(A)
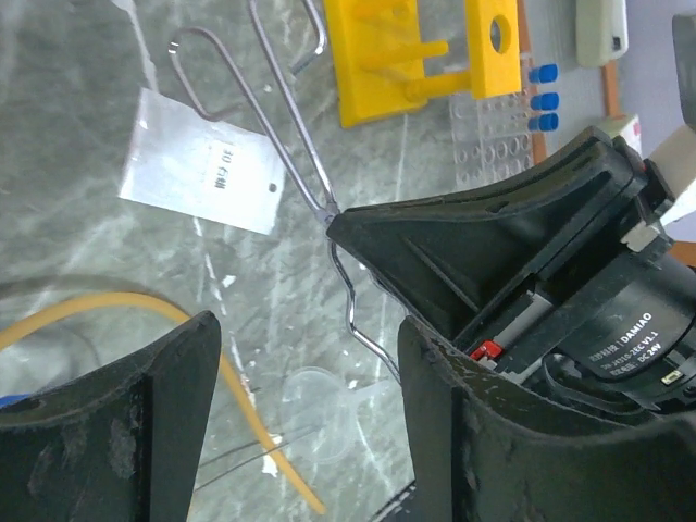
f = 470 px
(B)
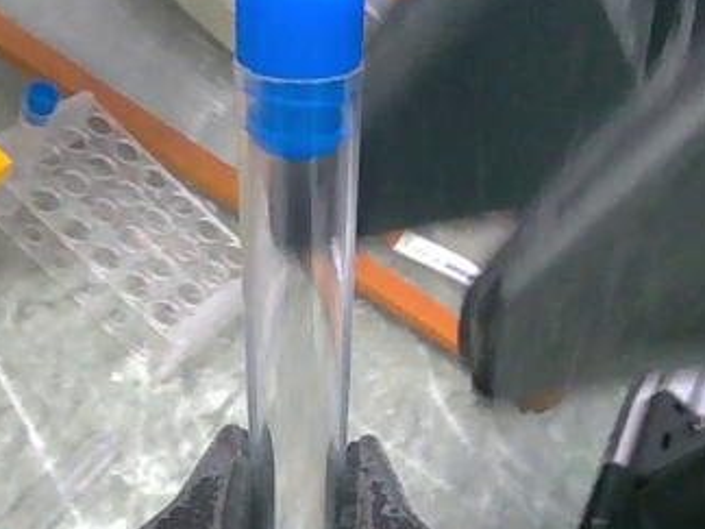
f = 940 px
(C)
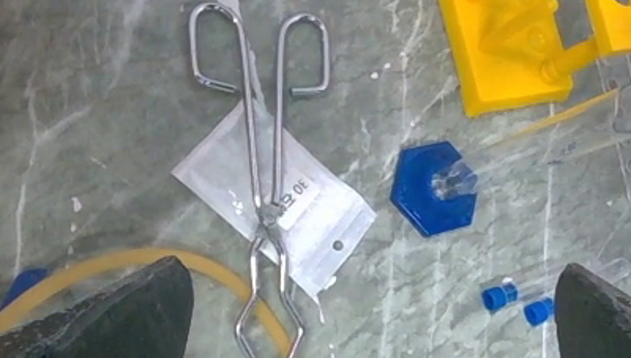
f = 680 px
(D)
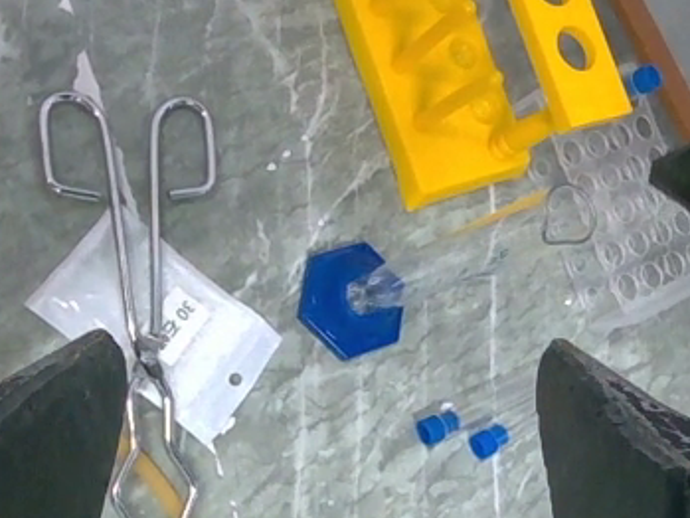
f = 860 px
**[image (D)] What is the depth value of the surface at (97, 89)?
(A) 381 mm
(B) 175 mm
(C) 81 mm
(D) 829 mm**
A

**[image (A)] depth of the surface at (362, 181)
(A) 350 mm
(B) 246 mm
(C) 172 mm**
A

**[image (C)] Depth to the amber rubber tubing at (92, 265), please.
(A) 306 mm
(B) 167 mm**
A

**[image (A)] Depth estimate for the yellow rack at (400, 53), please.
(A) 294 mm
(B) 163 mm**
A

